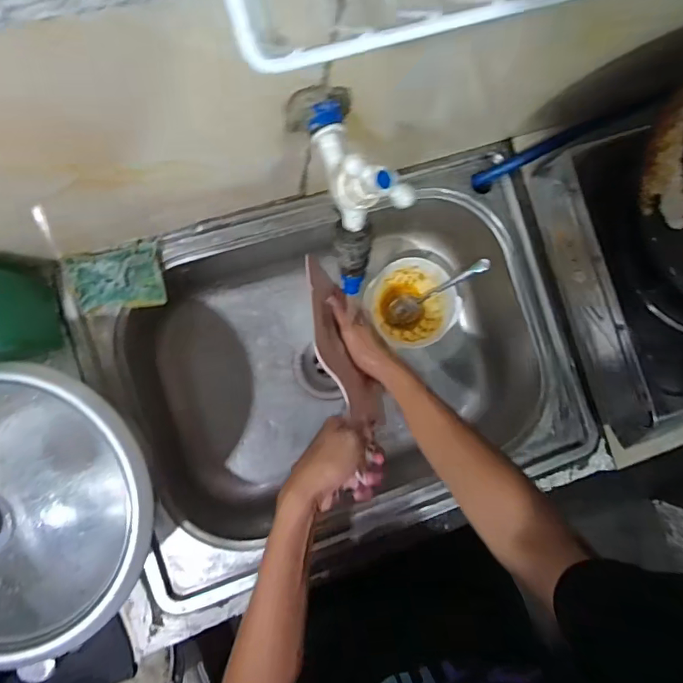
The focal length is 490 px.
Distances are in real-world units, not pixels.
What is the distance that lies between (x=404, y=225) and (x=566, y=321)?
0.272m

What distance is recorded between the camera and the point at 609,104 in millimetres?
593

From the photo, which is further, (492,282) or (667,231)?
(492,282)

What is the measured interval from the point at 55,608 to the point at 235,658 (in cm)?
25.8

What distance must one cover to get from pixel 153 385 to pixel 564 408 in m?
0.546

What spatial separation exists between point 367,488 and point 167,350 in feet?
1.182

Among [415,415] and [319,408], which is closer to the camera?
[415,415]

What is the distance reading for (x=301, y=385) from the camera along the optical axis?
2.469 feet

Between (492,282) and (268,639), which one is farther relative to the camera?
(492,282)

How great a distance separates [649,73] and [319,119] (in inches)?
16.96

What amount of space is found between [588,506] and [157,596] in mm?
1339

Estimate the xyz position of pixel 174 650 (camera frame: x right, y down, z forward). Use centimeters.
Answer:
(-28.5, 52.9, 83.3)

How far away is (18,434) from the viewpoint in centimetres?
52.9

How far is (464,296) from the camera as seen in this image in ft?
2.508

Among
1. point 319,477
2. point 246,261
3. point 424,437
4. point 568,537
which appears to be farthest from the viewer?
point 246,261

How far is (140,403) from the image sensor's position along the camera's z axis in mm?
583

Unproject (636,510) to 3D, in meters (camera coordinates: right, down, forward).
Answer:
(0.877, 0.503, 1.448)

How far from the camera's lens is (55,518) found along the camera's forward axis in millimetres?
542

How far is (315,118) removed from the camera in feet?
1.231

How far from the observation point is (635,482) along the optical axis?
1462 millimetres

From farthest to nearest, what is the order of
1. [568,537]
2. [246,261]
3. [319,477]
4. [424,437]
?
[246,261], [424,437], [319,477], [568,537]

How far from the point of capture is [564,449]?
654 millimetres

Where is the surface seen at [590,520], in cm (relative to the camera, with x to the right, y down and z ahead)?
(74.8, 53.7, 146.3)
